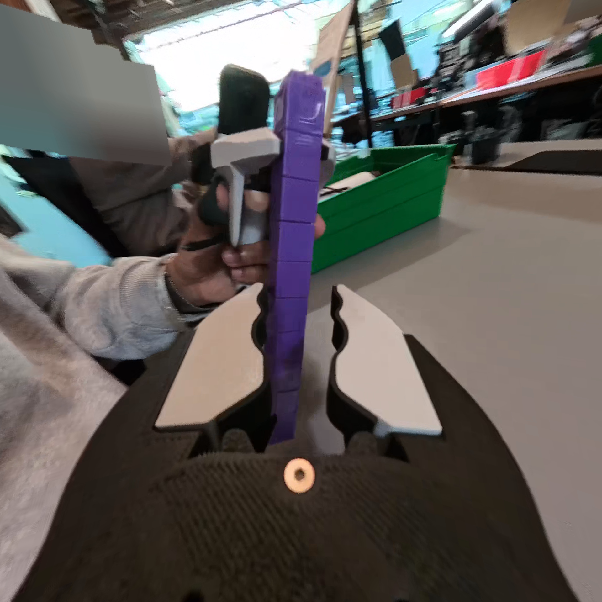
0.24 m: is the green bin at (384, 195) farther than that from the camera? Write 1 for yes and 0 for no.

1

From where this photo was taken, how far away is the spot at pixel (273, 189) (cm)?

13 cm

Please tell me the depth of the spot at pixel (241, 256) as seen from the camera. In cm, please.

19 cm

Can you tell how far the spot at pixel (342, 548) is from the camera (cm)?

4 cm

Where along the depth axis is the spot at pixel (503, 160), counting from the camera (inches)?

21 in

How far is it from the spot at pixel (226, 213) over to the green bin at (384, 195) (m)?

0.27 m

